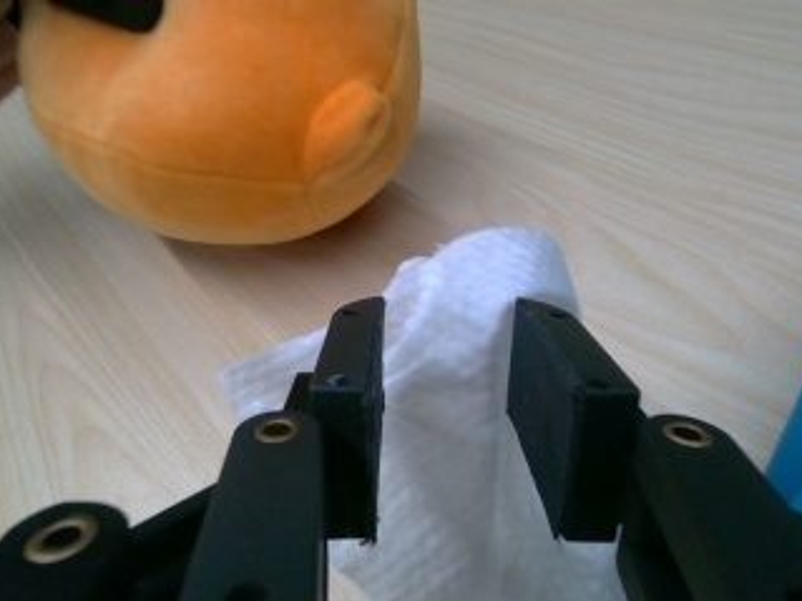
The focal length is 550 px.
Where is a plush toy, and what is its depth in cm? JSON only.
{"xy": [227, 119], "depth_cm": 16.9}
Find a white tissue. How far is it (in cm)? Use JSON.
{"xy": [458, 448], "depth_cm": 9.9}
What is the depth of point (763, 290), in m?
0.176
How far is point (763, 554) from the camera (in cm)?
4.9
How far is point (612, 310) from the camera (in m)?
0.183
